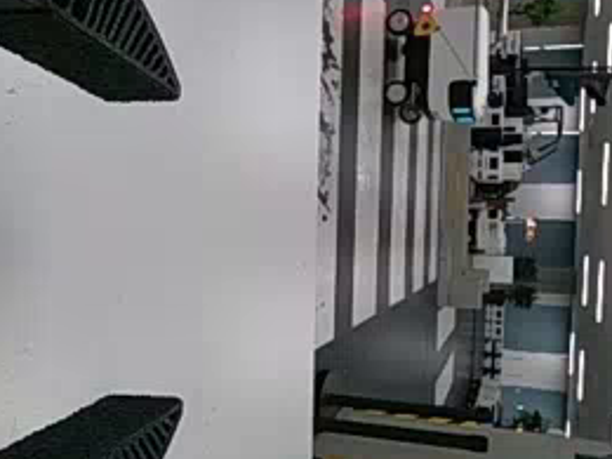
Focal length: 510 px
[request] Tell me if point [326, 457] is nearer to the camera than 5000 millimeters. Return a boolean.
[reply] True
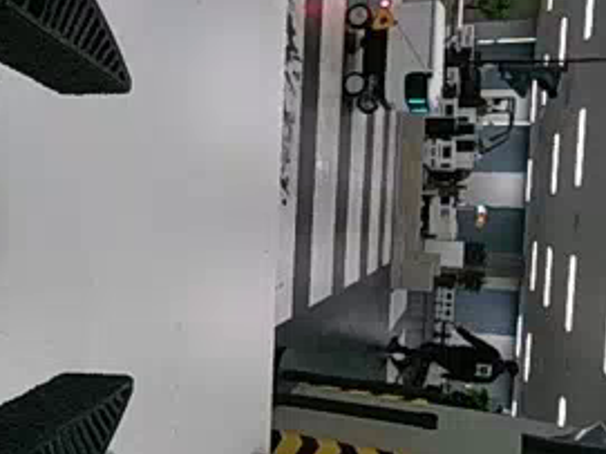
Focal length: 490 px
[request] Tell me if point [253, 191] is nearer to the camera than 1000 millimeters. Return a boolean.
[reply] True
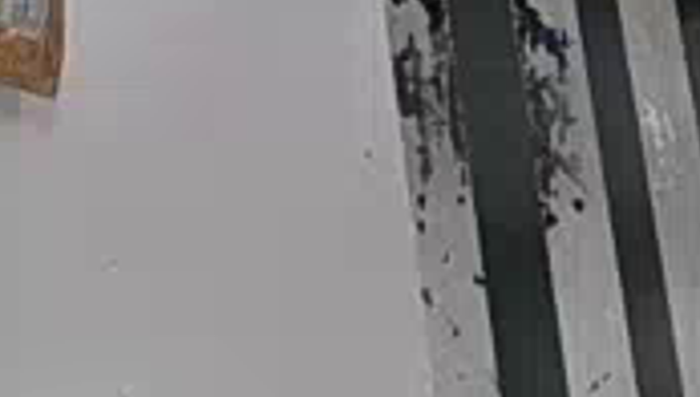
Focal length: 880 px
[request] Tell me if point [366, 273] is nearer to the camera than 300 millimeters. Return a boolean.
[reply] False
